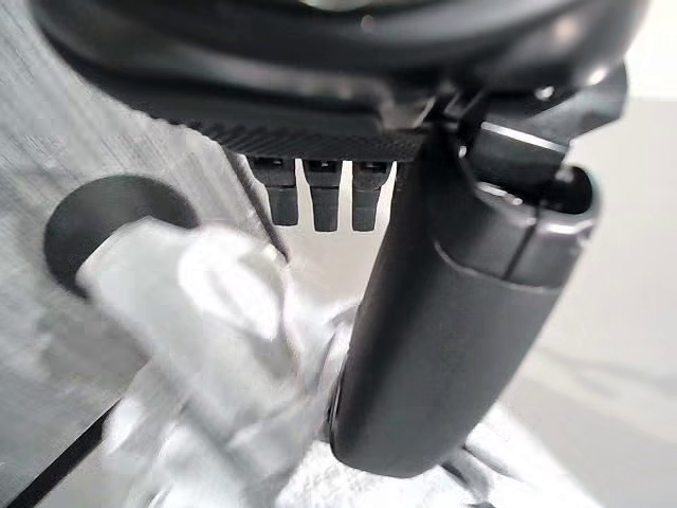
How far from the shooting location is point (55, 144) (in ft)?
1.59

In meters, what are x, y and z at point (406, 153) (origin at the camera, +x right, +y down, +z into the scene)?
(0.012, -0.025, 0.071)

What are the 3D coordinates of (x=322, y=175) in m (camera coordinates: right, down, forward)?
(-0.013, -0.038, 0.134)

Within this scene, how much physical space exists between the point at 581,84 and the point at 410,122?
0.03 m

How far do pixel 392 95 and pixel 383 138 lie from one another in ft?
0.04

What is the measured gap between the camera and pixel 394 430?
76mm

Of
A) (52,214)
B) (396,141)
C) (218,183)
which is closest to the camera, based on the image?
(396,141)

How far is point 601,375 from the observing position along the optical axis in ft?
1.43

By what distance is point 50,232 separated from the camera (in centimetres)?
51.1

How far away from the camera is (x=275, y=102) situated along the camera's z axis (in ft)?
0.17

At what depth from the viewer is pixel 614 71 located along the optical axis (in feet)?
0.15

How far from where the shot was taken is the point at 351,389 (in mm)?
76

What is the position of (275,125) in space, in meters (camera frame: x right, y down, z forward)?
(-0.014, -0.025, 0.057)

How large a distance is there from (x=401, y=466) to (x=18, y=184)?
65.6cm

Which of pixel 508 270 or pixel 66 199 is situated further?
pixel 66 199

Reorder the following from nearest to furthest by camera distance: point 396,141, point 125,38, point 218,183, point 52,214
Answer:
point 125,38 → point 396,141 → point 52,214 → point 218,183

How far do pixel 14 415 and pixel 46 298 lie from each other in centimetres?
21.3

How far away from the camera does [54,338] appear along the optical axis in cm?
55.6

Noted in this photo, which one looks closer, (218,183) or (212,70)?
(212,70)

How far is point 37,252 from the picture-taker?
50.7cm

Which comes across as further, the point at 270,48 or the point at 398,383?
the point at 398,383

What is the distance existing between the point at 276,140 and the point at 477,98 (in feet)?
0.13
